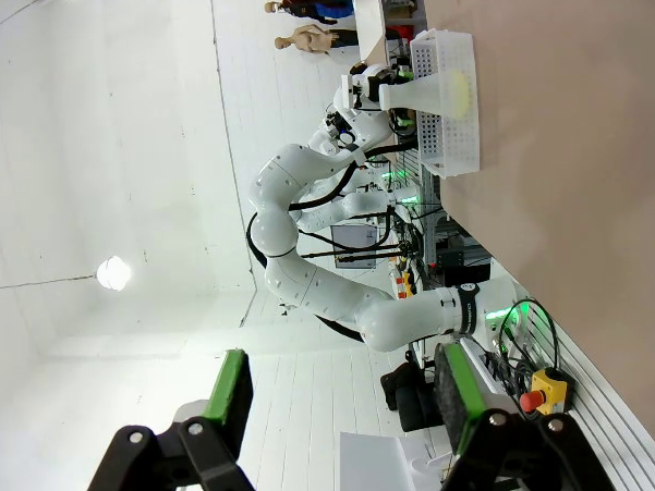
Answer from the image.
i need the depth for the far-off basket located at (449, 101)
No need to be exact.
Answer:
Close to 66 cm.
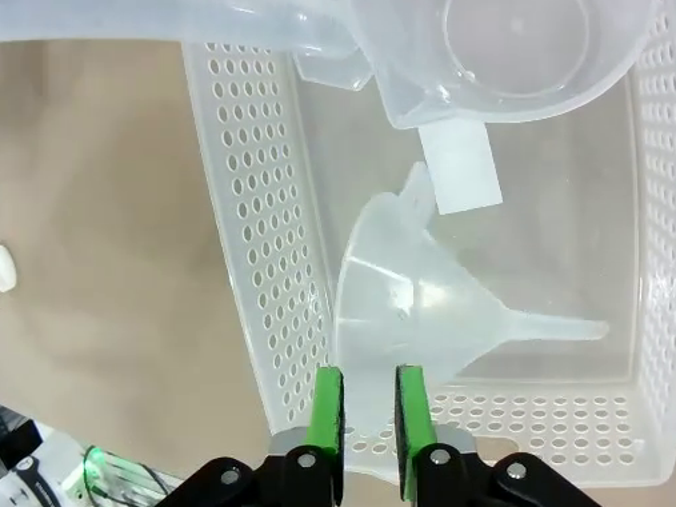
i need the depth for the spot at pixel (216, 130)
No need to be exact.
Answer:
Close to 22 cm.
